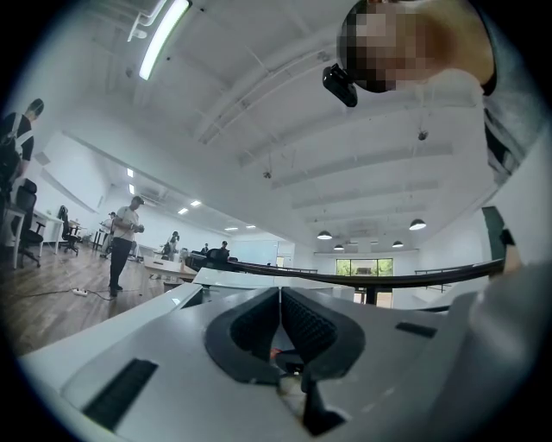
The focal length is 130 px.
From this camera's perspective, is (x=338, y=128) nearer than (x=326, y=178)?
Yes

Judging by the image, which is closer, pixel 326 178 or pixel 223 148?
pixel 223 148

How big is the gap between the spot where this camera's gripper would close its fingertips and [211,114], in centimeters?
297.5

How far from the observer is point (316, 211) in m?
5.54

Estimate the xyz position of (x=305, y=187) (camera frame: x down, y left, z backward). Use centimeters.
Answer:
(-113.8, -97.5, -439.1)

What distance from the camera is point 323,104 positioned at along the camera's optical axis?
1.75 m

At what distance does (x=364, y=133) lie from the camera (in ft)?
6.99

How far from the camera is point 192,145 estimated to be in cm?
239.9

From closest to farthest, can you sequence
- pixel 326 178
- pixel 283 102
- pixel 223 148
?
pixel 283 102 < pixel 223 148 < pixel 326 178

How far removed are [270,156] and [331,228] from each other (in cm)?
453.3

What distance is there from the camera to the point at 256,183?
3960 mm

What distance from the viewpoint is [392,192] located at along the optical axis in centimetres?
339.1

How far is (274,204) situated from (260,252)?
91.69 inches

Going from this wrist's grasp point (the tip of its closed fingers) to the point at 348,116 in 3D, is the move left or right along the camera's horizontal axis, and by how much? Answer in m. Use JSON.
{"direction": "right", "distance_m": 1.286}

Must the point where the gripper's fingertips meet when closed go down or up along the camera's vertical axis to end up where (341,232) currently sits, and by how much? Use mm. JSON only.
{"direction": "down", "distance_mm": 543}

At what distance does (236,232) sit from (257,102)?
16.482ft

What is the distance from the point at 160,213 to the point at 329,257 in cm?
801.7

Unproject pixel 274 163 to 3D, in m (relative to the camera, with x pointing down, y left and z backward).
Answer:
(-1.591, 0.084, -3.460)

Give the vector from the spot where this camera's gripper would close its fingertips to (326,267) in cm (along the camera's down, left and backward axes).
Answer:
(223.1, -236.8, -581.8)

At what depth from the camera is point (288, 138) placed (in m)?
2.56

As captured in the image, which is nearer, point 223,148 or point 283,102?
point 283,102

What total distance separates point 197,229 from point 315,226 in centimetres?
569.2

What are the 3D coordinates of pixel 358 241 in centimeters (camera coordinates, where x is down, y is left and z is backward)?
(100.9, -389.3, -566.3)

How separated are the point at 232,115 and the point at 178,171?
1551mm

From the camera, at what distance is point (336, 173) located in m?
3.49

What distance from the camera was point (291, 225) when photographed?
538.0 centimetres

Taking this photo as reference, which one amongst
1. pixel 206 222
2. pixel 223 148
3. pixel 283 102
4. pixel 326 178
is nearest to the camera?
pixel 283 102
